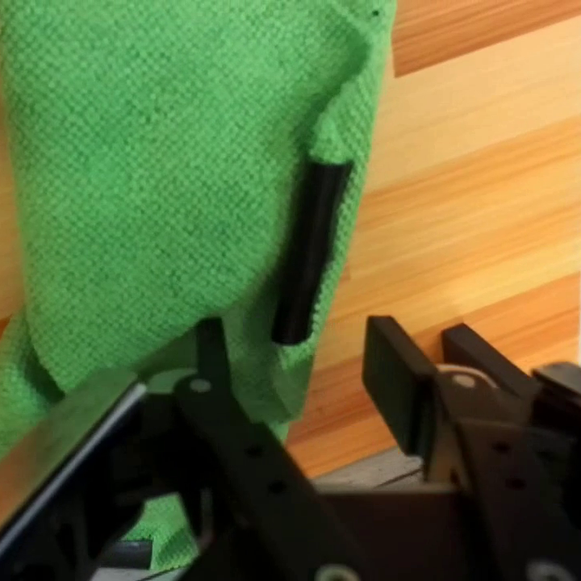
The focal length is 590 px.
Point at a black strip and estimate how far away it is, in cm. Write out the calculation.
Position in the image: (312, 250)
Edge pixels: (284, 344), (328, 165)
Span in pixels = √((328 − 284)² + (344 − 165)²) = 184 px
Physical span ≈ 5.3 cm
Depth = focal length × physical span / span in pixels = 590 × 5.3 / 184 = 17.0 cm
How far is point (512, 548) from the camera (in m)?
0.07
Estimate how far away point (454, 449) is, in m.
0.11
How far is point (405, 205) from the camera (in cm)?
19.3
